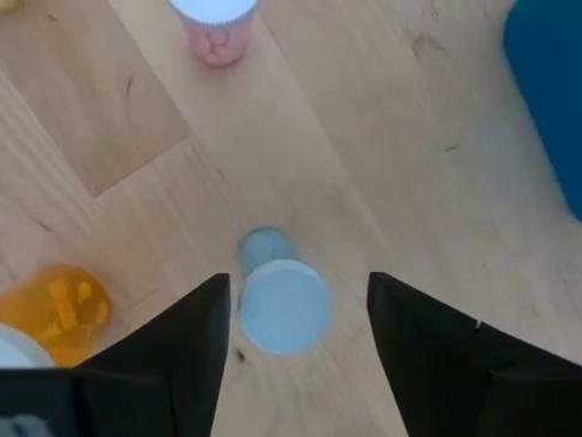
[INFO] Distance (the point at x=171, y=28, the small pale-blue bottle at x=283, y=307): 0.112 meters
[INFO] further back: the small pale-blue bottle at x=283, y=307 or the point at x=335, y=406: the point at x=335, y=406
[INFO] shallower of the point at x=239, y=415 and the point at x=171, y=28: the point at x=171, y=28
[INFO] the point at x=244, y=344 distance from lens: 0.173 meters
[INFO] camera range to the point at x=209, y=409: 0.082 meters
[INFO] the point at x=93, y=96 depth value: 0.144 meters
